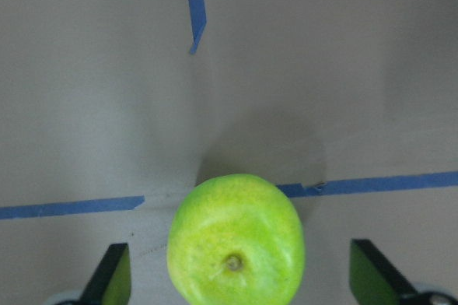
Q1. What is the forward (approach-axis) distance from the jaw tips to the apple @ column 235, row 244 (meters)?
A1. 0.029 meters

